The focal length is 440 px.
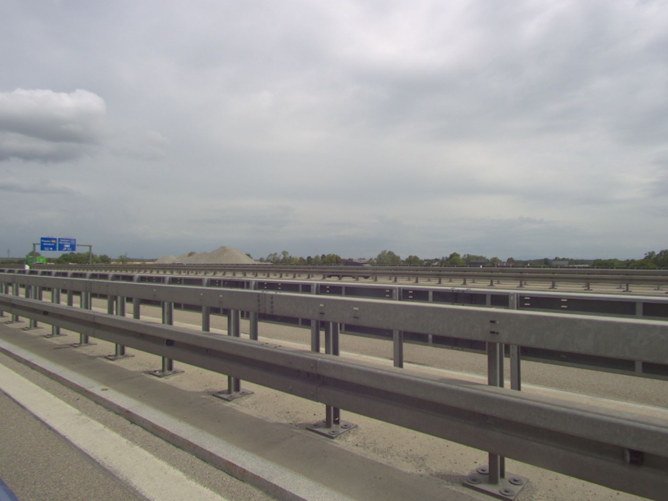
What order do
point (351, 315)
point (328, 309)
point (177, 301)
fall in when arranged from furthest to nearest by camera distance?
point (177, 301), point (328, 309), point (351, 315)

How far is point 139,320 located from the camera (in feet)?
34.7

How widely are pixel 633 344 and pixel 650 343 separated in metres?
0.33

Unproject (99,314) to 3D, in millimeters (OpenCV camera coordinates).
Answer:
(-6503, 1724, 12035)

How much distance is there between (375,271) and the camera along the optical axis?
2505cm

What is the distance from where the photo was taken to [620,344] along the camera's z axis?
25.4ft

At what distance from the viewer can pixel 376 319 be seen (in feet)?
36.6

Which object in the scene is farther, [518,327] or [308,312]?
[308,312]

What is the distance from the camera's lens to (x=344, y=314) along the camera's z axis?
12.2m

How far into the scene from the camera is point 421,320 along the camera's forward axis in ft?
35.6

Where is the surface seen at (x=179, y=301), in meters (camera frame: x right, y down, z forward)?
(-5.89, 1.91, 16.55)

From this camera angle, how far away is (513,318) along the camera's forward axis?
413 centimetres

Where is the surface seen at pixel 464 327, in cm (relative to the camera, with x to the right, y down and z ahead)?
(288, 167, 976)

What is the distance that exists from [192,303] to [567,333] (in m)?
12.1

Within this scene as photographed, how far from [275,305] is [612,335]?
955 cm

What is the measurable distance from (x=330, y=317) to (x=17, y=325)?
713 cm

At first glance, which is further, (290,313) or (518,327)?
(290,313)

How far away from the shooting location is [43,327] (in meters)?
9.16

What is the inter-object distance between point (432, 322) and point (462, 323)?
0.68m

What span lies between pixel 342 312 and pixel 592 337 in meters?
6.31

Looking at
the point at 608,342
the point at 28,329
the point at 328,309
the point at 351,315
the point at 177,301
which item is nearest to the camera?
the point at 608,342

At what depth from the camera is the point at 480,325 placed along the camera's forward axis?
32.8ft
